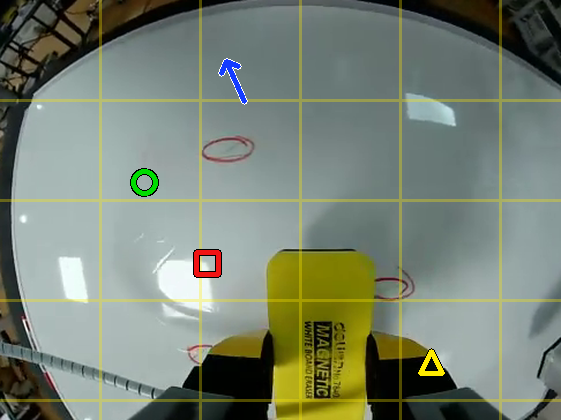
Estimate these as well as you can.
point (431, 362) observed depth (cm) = 6.6
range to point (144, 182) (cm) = 17.1
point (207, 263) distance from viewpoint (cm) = 16.6
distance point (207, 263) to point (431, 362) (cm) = 14.9
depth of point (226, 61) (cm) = 16.7
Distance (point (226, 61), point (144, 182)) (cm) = 11.4
